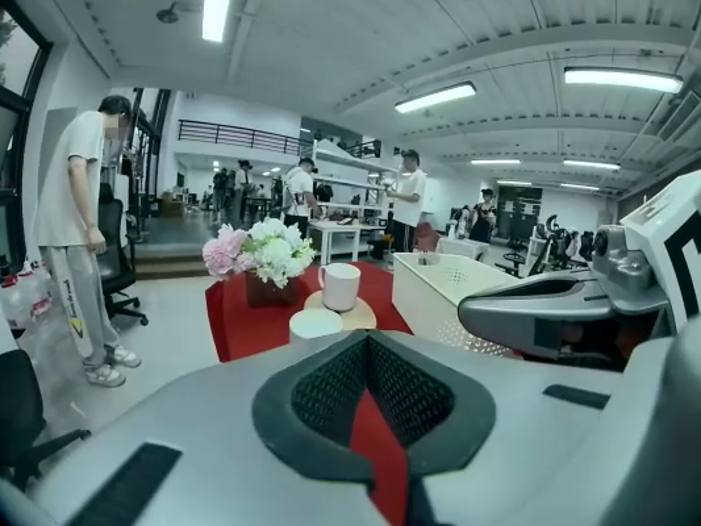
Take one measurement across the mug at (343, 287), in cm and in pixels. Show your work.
Real size ≈ 8.5 cm
Endpoints: (321, 287), (358, 287)
Size in pixels = 358 − 321 = 37 px
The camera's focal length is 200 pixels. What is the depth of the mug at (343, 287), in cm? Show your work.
Distance = focal length × real size / size in pixels = 200 × 8.5 / 37 = 45.9 cm
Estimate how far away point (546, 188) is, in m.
4.162
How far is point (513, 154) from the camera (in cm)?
399.9
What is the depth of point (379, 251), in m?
3.737
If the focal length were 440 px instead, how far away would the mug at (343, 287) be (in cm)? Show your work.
Distance = focal length × real size / size in pixels = 440 × 8.5 / 37 = 101.1 cm
